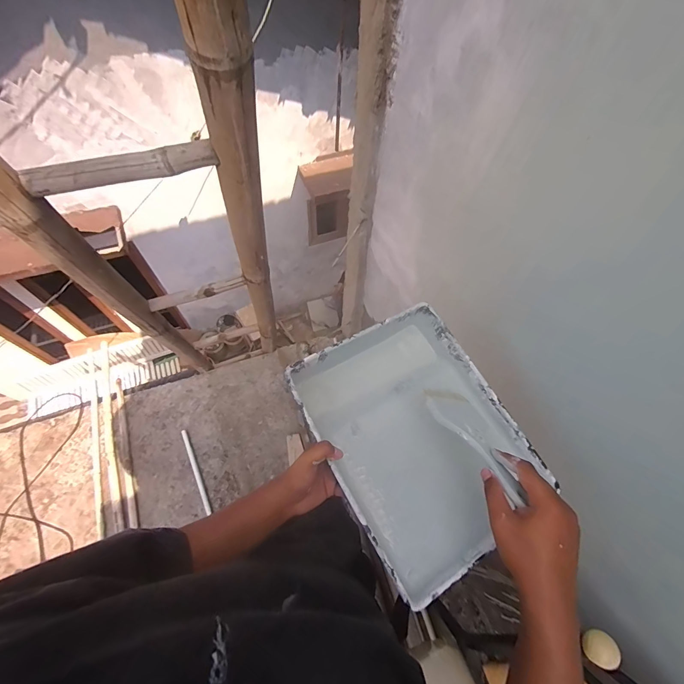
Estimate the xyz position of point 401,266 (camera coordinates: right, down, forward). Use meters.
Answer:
(0.169, -0.214, 0.948)

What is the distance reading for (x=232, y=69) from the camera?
1.221 ft

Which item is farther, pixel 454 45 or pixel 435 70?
pixel 435 70

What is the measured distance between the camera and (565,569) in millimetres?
326

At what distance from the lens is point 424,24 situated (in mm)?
582

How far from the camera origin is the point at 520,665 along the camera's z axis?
0.318 m

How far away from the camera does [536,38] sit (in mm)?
399

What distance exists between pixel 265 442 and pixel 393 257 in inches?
40.82

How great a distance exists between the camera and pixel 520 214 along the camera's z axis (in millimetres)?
541

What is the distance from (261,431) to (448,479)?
1.173 m

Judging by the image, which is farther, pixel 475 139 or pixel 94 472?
pixel 94 472

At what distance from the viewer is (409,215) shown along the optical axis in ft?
2.734

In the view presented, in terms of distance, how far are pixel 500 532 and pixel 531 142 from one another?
48.9cm

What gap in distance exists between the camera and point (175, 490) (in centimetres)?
142.1

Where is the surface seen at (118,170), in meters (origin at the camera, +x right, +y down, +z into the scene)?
(-0.320, -0.245, 0.480)

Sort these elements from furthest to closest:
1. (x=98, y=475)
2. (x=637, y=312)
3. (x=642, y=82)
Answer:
(x=98, y=475) > (x=637, y=312) > (x=642, y=82)

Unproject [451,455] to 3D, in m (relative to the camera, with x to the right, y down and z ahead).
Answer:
(0.176, 0.183, 0.540)

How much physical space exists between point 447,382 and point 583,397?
0.994ft

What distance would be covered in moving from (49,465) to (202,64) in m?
1.797

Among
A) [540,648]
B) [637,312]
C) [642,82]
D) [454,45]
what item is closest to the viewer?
[540,648]

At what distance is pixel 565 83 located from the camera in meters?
0.382

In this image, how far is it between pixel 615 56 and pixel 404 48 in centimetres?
44.0
